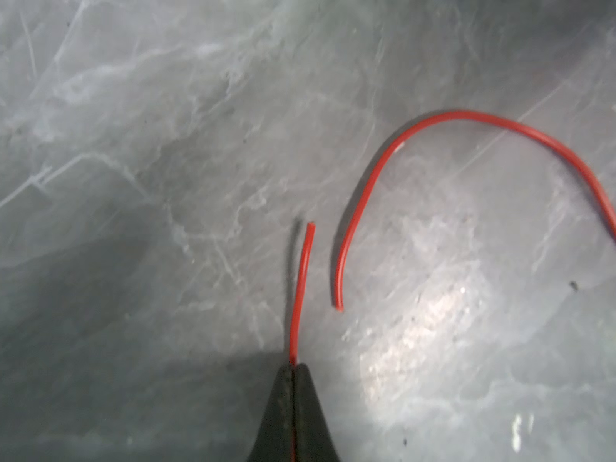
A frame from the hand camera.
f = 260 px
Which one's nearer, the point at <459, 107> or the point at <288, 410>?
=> The point at <288, 410> is nearer the lens.
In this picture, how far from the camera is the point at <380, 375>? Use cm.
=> Approximately 9.7 centimeters.
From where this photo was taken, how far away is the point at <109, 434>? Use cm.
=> I'd estimate 8.9 centimeters.
